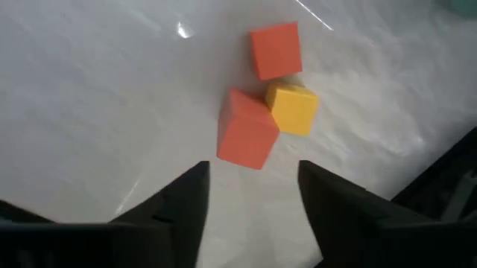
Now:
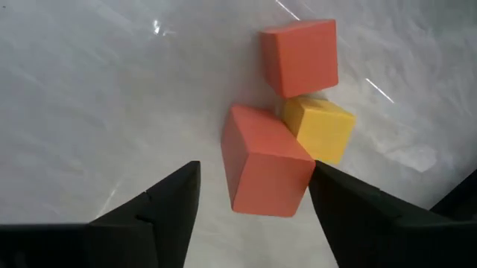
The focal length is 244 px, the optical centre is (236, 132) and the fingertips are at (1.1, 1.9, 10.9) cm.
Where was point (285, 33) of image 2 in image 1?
[261, 32]
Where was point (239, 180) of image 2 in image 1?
[224, 137]
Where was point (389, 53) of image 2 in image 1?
[353, 48]
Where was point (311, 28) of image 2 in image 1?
[280, 28]
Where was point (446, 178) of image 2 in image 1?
[417, 160]
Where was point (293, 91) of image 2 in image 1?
[266, 76]
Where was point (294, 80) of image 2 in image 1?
[267, 68]
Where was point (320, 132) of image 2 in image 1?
[289, 108]
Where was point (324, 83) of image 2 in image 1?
[291, 70]
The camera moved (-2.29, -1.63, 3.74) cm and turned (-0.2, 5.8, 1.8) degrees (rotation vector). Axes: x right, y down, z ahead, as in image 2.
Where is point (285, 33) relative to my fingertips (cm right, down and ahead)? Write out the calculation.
In image 1: (261, 32)
Lens distortion: small
Without the rotation = (261, 32) rotated by (0.2, -5.8, -1.8) degrees = (233, 31)
Parallax in x = 233 − 285 = -52 px
Pixels from centre = 233 − 236 = -3 px
Depth = (focal length × move right − pixels from centre × move ahead) ÷ parallax = (244 × (-2.29) − (-3) × 3.74) ÷ (-52) = (-558.76 − (-11.22)) ÷ (-52) = -547.54 ÷ (-52) = 10.5 cm
Right of the camera = (x − centre x) × depth ÷ focal length = (285 − 236) × 10.5 ÷ 244 = 2.1 cm
Down from the camera = (y − centre y) × depth ÷ focal length = (33 − 132) × 10.5 ÷ 244 = -4.3 cm
Offset = (right, down, depth) − fingertips = (2.1, -4.3, 10.5) − (1.1, 1.9, 10.9) = (1.0, -6.2, -0.4) cm
Between the fingers? no
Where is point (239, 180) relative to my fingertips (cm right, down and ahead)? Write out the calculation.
In image 1: (224, 137)
Lens distortion: small
Without the rotation = (224, 137) rotated by (0.2, -5.8, -1.8) degrees = (199, 137)
Parallax in y = 137 − 180 = -43 px
Pixels from centre = 137 − 132 = 5 px
Depth = (focal length × move down − pixels from centre × move ahead) ÷ parallax = (244 × (-1.63) − 5 × 3.74) ÷ (-43) = (-397.72 − 18.7) ÷ (-43) = -416.42 ÷ (-43) = 9.7 cm
Right of the camera = (x − centre x) × depth ÷ focal length = (239 − 236) × 9.7 ÷ 244 = 0.1 cm
Down from the camera = (y − centre y) × depth ÷ focal length = (180 − 132) × 9.7 ÷ 244 = 1.9 cm
Offset = (right, down, depth) − fingertips = (0.1, 1.9, 9.7) − (1.1, 1.9, 10.9) = (-1.0, 0.0, -1.2) cm
Between the fingers? yes
